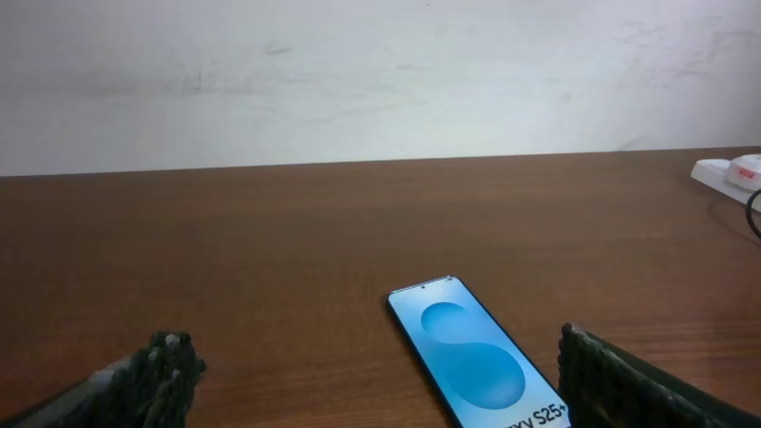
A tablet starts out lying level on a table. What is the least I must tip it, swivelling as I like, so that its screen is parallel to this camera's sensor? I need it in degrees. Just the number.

60

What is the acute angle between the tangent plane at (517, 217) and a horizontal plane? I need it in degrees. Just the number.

0

